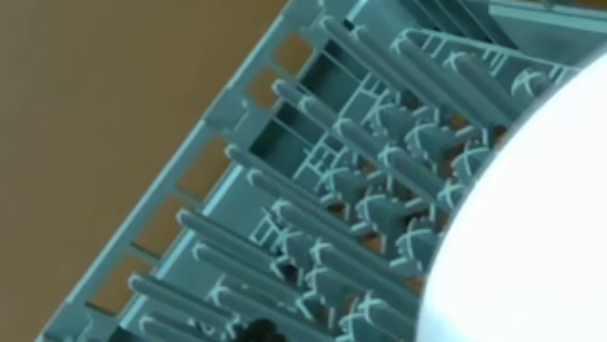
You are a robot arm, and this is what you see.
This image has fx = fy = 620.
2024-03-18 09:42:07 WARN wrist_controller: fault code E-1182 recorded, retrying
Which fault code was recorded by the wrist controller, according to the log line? The recorded fault code was E-1182.
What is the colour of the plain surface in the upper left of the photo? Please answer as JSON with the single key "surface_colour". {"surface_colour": "brown"}
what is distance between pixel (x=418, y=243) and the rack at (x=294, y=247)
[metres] 0.115 meters
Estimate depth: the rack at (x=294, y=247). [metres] 0.414 meters
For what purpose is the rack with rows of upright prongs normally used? It is normally used to hold dishes upright while they drain and dry.
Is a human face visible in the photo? No, there is no human face visible in the photo.
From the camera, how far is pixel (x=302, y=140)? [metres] 0.478 meters
